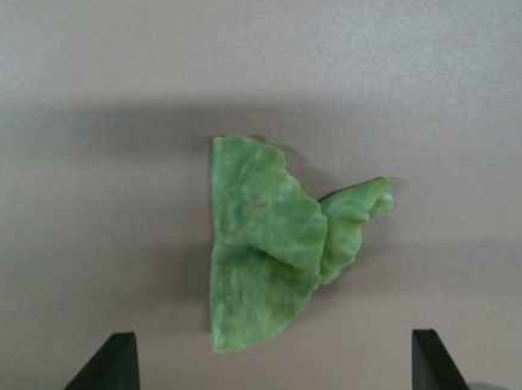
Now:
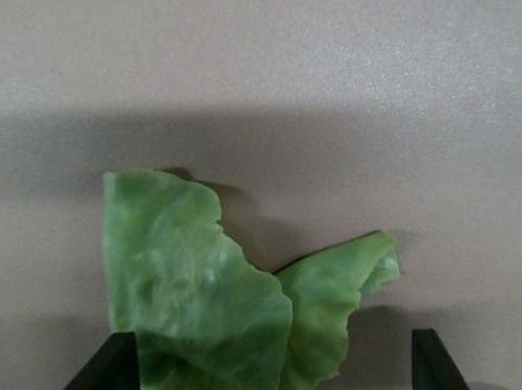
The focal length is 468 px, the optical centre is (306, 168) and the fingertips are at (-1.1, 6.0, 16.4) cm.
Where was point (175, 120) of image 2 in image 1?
[256, 106]
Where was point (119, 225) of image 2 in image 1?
[223, 169]
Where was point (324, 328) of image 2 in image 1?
[346, 233]
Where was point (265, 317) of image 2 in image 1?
[311, 226]
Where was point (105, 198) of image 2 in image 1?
[214, 152]
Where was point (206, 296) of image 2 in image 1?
[278, 211]
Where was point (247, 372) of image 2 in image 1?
[300, 258]
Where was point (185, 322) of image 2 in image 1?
[265, 226]
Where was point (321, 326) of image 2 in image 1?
[344, 232]
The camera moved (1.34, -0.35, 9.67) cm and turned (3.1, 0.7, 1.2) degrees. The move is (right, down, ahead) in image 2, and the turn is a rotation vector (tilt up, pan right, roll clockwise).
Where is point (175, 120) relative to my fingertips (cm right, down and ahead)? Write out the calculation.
In image 1: (256, 106)
Lens distortion: small
Without the rotation = (256, 106) rotated by (-3.1, -0.7, -1.2) degrees = (249, 133)
Disparity in x = 249 − 175 = 74 px
Pixels from centre = 249 − 306 = -57 px
Depth = (focal length × move right − pixels from centre × move ahead) ÷ disparity = (468 × 1.34 − (-57) × 9.67) ÷ 74 = (627.12 − (-551.19)) ÷ 74 = 1178.31 ÷ 74 = 15.9 cm
Right of the camera = (x − centre x) × depth ÷ focal length = (175 − 306) × 15.9 ÷ 468 = -4.5 cm
Down from the camera = (y − centre y) × depth ÷ focal length = (120 − 168) × 15.9 ÷ 468 = -1.6 cm
From the fingertips = (right, down, depth) − fingertips = (-4.5, -1.6, 15.9) − (-1.1, 6.0, 16.4) = (-3.4, -7.6, -0.5) cm
Between the fingers? no
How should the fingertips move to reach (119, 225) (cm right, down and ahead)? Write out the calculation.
In image 1: (223, 169)
Lens distortion: small
Without the rotation = (223, 169) rotated by (-3.1, -0.7, -1.2) degrees = (217, 196)
Disparity in x = 217 − 119 = 98 px
Pixels from centre = 217 − 306 = -89 px
Depth = (focal length × move right − pixels from centre × move ahead) ÷ disparity = (468 × 1.34 − (-89) × 9.67) ÷ 98 = (627.12 − (-860.63)) ÷ 98 = 1487.75 ÷ 98 = 15.2 cm
Right of the camera = (x − centre x) × depth ÷ focal length = (119 − 306) × 15.2 ÷ 468 = -6.1 cm
Down from the camera = (y − centre y) × depth ÷ focal length = (225 − 168) × 15.2 ÷ 468 = 1.9 cm
From the fingertips = (right, down, depth) − fingertips = (-6.1, 1.9, 15.2) − (-1.1, 6.0, 16.4) = (-5.0, -4.1, -1.2) cm
Between the fingers? no
